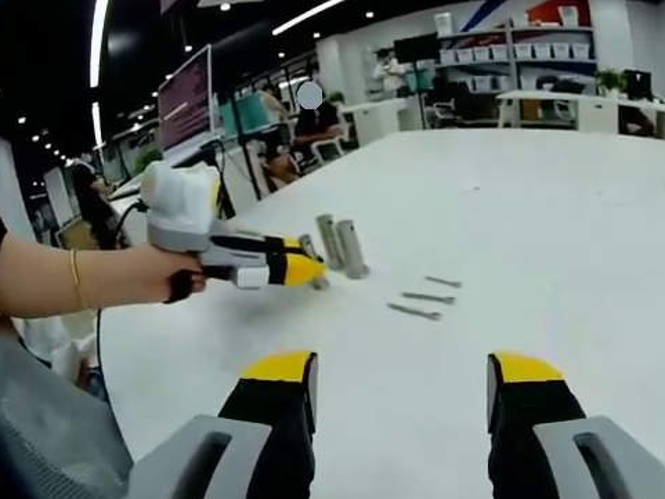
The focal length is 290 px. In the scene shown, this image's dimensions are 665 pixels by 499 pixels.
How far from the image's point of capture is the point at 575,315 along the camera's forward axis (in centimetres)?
17.8

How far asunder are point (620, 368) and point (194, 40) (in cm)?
524.8

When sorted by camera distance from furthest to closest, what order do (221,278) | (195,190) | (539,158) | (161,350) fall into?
(539,158), (161,350), (221,278), (195,190)

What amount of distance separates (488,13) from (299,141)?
4.612 meters

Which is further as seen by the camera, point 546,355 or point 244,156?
point 244,156

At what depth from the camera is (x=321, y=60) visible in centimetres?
534.1

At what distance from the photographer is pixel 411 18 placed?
14.039 feet

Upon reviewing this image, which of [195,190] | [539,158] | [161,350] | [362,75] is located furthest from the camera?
[362,75]

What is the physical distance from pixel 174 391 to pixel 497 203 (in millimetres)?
478

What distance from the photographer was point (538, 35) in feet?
9.741

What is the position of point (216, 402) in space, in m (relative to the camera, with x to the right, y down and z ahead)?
(-0.107, 0.134, 0.218)

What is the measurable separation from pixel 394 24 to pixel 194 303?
248.56 inches

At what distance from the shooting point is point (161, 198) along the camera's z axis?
0.666 ft

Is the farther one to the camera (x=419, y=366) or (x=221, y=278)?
(x=221, y=278)

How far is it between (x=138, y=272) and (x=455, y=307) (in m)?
0.286

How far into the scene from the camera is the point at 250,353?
26.4cm

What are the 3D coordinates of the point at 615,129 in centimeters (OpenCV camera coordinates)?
(251.3, -106.6, 152.5)

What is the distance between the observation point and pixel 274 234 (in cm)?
49.6

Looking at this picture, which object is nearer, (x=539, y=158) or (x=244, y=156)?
(x=539, y=158)

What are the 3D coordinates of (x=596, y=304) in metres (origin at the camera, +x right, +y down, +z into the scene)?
(0.225, 0.056, 0.175)

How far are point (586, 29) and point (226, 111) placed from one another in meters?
5.412

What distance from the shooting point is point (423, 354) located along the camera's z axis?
0.692 feet

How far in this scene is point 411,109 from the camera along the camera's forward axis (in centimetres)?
368.3
